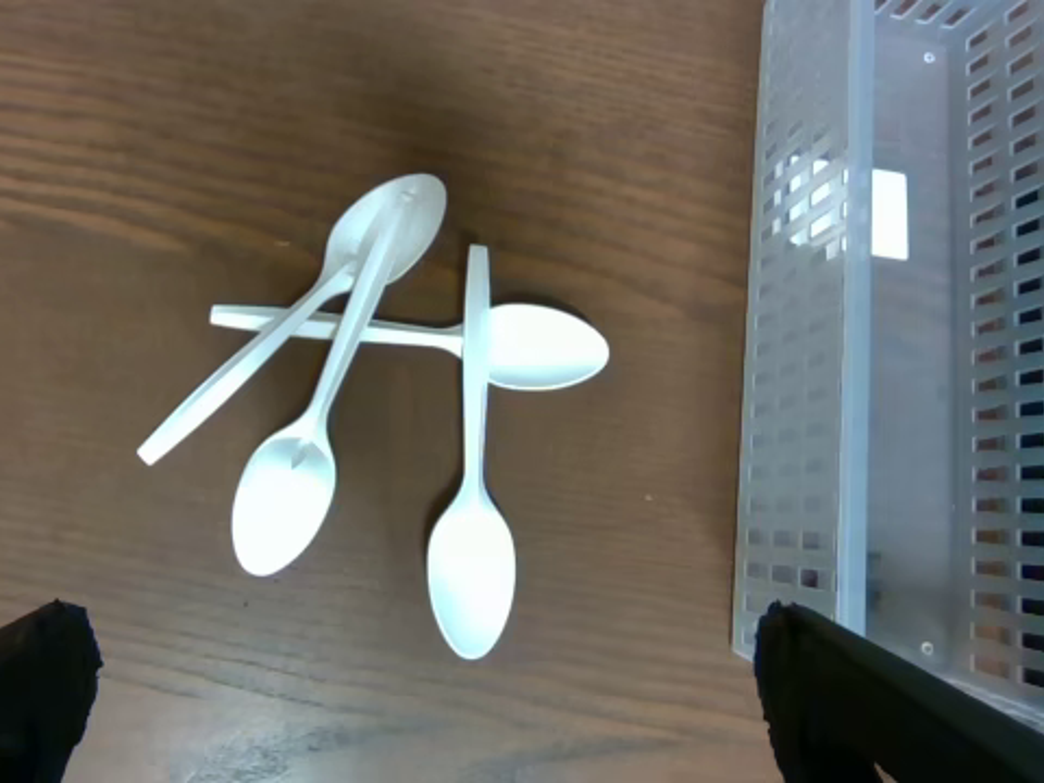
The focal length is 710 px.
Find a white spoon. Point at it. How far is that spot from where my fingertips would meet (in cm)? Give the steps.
Where the fingertips would meet: pixel (409, 642), depth ~ 9.5 cm
White spoon: pixel (468, 544), depth ~ 28.5 cm
Forward = object depth - fingertip depth = 28.5 - 9.5 = 19.0 cm
Right of the fingertips ~ 2.2 cm
Down from the fingertips ~ 2.8 cm
Distance = sqrt(forward**2 + right**2 + down**2) = sqrt(19.0**2 + 2.2**2 + 2.8**2) = 19.3 cm
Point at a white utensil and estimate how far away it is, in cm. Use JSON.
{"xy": [551, 351], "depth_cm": 30.1}
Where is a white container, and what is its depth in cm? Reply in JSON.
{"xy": [923, 499], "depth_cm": 31.8}
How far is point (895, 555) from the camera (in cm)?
31.3
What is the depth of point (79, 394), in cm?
29.0
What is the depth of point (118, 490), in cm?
28.6
